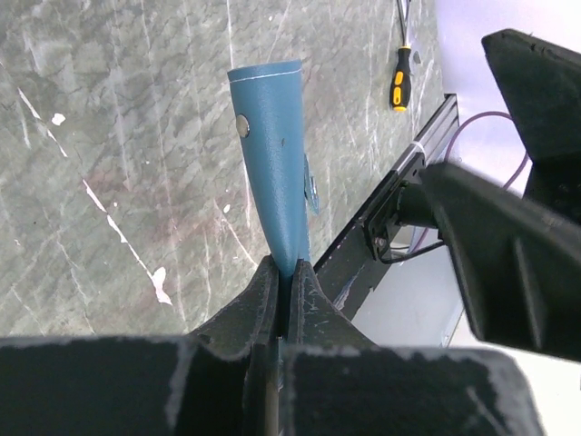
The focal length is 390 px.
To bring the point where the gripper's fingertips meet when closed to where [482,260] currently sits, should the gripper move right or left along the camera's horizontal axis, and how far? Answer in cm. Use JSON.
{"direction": "right", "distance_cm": 6.8}

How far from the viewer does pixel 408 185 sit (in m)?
0.571

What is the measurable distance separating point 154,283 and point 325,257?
0.737 feet

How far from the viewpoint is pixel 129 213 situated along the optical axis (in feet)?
0.895

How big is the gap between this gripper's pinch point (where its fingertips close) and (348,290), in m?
0.376

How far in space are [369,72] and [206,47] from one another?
0.826 feet

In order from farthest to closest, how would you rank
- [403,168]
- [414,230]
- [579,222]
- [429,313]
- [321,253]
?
[429,313]
[414,230]
[403,168]
[321,253]
[579,222]

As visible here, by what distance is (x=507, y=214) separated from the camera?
118mm

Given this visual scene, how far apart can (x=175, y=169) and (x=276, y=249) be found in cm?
19.4

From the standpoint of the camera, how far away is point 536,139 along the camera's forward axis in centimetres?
18.9

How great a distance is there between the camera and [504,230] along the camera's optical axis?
0.123m

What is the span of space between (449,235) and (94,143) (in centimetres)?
21.8

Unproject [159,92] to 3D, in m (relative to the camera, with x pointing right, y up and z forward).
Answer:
(-0.091, 0.088, 0.277)

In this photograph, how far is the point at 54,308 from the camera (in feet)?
0.801

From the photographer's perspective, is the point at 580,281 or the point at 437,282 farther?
the point at 437,282

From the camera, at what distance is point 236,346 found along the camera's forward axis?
7.1 cm

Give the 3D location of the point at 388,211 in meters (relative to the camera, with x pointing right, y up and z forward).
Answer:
(0.140, 0.010, 0.555)

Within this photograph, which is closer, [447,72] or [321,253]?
[321,253]

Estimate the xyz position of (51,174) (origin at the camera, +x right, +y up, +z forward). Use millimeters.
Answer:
(-139, 25, 233)

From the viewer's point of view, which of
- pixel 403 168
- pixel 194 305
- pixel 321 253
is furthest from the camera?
pixel 403 168

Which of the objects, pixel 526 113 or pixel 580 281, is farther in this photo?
pixel 526 113

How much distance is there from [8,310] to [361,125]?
0.399 meters

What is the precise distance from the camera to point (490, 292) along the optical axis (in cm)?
14.6

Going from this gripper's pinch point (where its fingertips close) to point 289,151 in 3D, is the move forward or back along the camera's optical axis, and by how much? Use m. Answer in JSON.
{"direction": "back", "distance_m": 0.033}

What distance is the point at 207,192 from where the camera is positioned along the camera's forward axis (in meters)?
0.321

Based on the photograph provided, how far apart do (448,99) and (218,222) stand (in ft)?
1.862

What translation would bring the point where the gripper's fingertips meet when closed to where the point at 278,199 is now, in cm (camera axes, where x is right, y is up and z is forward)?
(-0.4, 2.4, -3.0)
